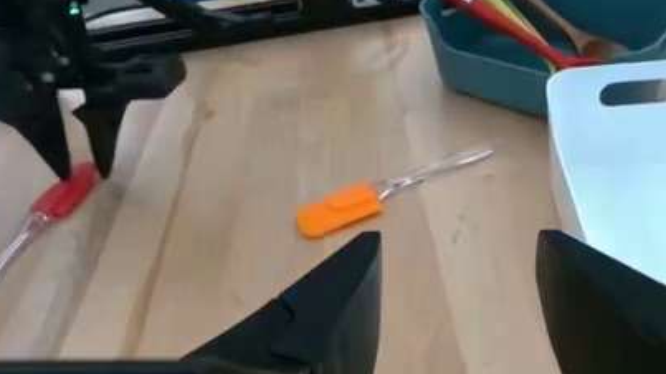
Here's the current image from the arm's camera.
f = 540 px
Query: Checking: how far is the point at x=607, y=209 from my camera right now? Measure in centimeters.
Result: Roughly 33.4 centimetres.
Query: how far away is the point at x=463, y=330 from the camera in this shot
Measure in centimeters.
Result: Roughly 29.7 centimetres.
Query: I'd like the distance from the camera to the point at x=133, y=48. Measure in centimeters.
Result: Roughly 64.9 centimetres.
